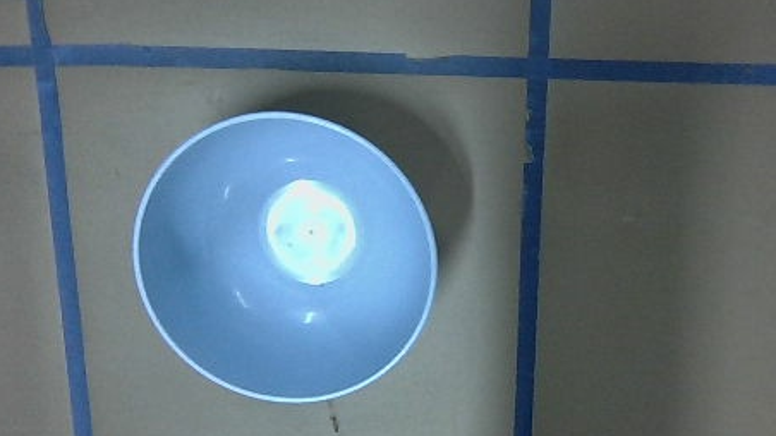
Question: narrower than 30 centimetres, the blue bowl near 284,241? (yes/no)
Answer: Yes.

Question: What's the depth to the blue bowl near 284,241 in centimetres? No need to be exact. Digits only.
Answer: 41

